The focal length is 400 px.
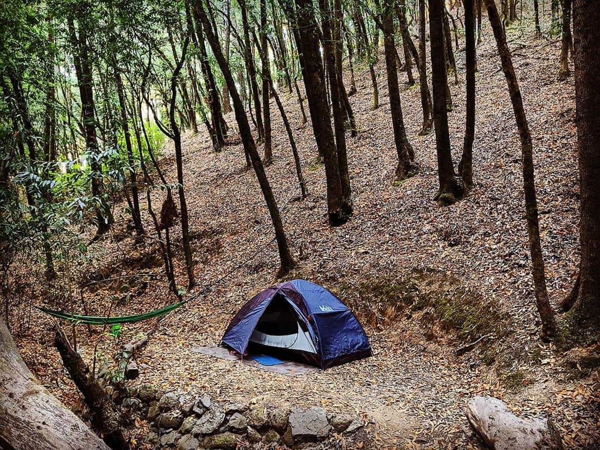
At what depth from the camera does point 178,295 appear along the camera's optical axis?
9961 mm

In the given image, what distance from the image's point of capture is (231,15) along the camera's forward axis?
798 inches

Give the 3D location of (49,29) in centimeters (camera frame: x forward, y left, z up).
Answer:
(983, 621, 485)

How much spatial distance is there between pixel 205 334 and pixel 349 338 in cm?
331

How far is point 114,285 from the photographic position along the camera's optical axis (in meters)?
11.5

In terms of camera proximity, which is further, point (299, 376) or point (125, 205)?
point (125, 205)

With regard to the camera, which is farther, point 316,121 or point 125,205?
point 125,205

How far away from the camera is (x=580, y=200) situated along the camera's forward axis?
4.37 m

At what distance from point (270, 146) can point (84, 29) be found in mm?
7886

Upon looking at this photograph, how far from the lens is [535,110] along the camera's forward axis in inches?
425

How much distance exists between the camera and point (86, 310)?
9453 millimetres

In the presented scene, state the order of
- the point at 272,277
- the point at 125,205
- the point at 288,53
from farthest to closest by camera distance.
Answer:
the point at 288,53 > the point at 125,205 > the point at 272,277

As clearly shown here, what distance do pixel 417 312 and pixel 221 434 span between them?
371 centimetres

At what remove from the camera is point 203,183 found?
16719 mm

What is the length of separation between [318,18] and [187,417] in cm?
899

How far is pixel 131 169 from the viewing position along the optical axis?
288 inches

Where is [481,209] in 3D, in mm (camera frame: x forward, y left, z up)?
(7848, -3588, 302)

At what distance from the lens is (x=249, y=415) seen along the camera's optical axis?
5.23 m

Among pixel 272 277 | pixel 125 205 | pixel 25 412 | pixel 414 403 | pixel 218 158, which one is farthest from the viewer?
pixel 218 158

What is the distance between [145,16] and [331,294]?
287 inches

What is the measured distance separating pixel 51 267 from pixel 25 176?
2.71 m

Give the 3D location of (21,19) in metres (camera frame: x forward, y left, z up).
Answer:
(8.71, 6.12, 4.52)
